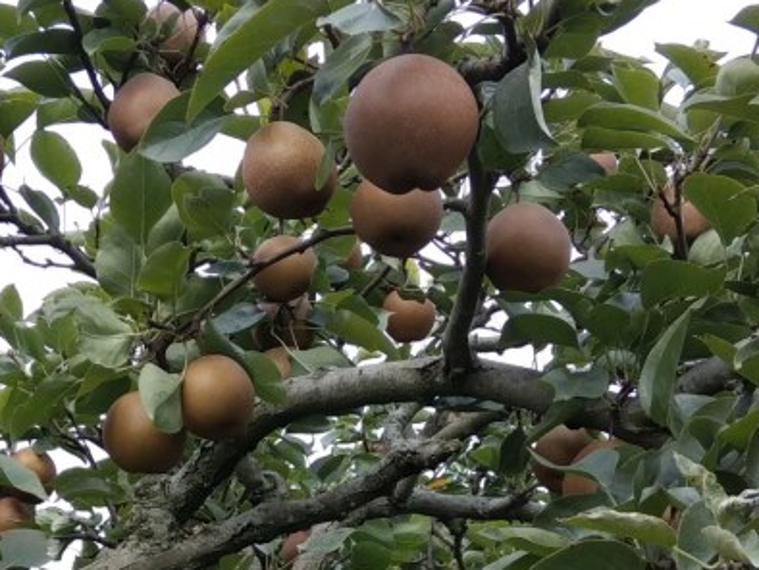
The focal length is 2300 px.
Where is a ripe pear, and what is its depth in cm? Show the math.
Location: (411, 124)
Endpoints: (382, 187), (442, 58)
Size in pixels = √((442 − 382)² + (187 − 58)²) = 142 px
Real size ≈ 8.9 cm
Depth = focal length × real size ÷ size in pixels = 2300 × 8.9 ÷ 142 = 144.2 cm
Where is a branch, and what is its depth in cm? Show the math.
Location: (469, 280)
Endpoints: (453, 380), (484, 168)
Size in pixels = √((484 − 453)² + (380 − 168)²) = 214 px
Real size ≈ 15.4 cm
Depth = focal length × real size ÷ size in pixels = 2300 × 15.4 ÷ 214 = 165.5 cm
